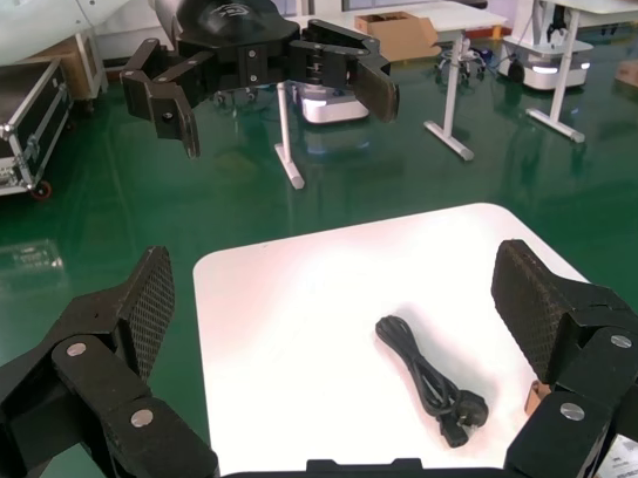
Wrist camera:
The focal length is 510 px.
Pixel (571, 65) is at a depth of 356.1 centimeters.
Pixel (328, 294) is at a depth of 79.0 centimeters.
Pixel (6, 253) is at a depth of 213.9 centimeters.
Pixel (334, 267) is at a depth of 84.4 centimeters.
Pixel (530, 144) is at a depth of 295.2 centimeters.
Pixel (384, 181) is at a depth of 266.1 centimeters.
